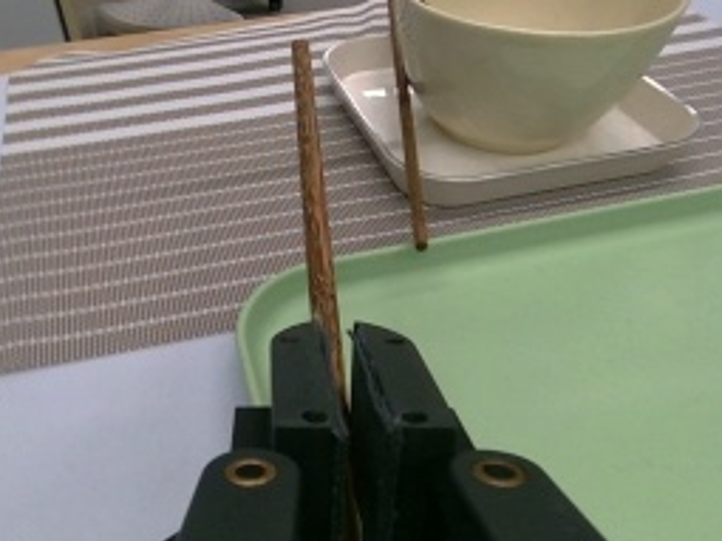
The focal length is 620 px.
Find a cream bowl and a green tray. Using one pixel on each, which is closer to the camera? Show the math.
Cream bowl: pixel (525, 66), depth ≈ 23.8 cm
Green tray: pixel (641, 332), depth ≈ 21.2 cm
Depths: 21.2 < 23.8
Closer: green tray
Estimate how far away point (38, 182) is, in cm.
29.5
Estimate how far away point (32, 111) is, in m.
0.344
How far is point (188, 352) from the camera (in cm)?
21.7
